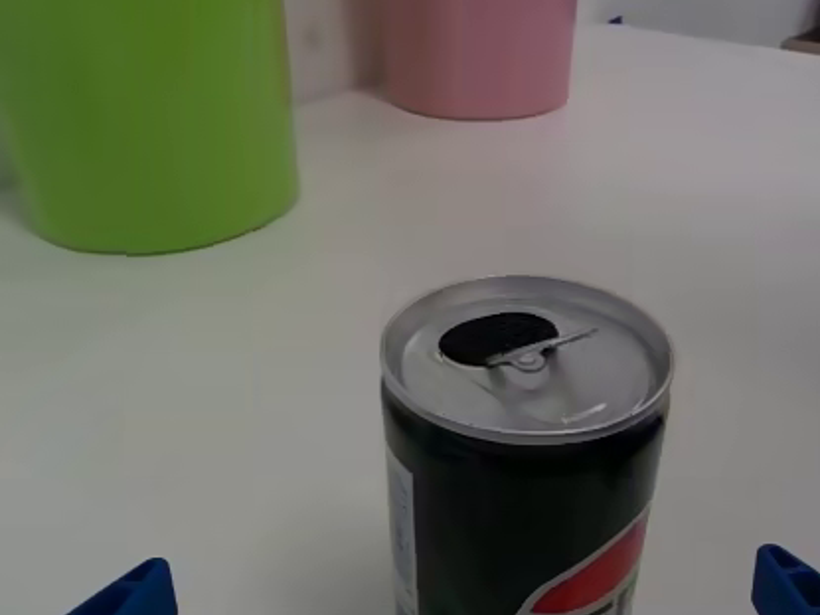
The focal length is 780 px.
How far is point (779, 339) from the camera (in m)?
0.328
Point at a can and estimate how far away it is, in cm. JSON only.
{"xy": [524, 455], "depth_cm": 12.2}
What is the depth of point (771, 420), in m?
0.281
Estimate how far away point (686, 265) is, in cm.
38.9
